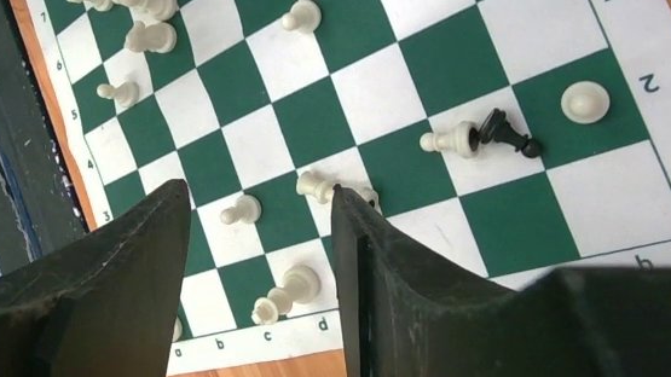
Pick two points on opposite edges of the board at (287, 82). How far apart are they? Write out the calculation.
True span ≈ 33.9 cm
Edge pixels: (66, 125), (670, 10)
Span in pixels = √((670 − 66)² + (125 − 10)²) = 615 px
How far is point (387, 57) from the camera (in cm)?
23.8
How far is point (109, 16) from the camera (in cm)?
33.2
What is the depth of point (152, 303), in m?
0.102
